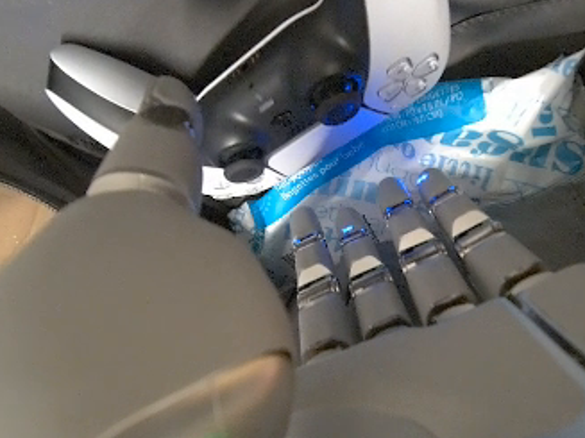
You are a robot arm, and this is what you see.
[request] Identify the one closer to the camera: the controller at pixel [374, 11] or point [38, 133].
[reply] The controller at pixel [374, 11]
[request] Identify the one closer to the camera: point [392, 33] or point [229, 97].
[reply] Point [392, 33]
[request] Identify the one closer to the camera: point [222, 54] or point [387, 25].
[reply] Point [387, 25]
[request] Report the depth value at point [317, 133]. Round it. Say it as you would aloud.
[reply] Eighteen centimetres
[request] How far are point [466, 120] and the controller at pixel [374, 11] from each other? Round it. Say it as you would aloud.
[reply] Nine centimetres
